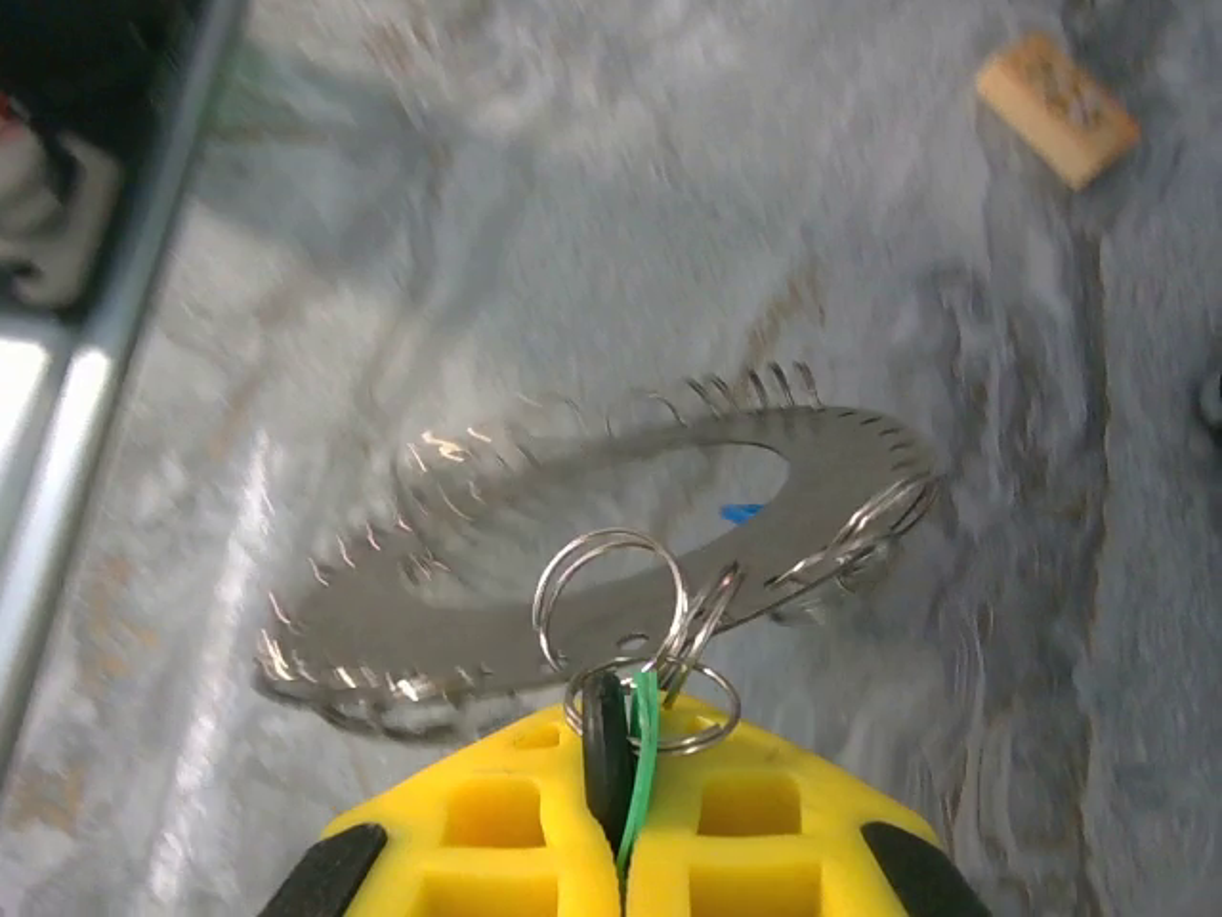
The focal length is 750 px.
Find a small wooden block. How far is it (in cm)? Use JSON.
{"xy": [1041, 94], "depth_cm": 29.1}
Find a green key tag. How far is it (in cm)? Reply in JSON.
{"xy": [638, 803], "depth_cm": 6.6}
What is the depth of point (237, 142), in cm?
25.6
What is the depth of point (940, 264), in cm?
27.6
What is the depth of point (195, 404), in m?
0.227
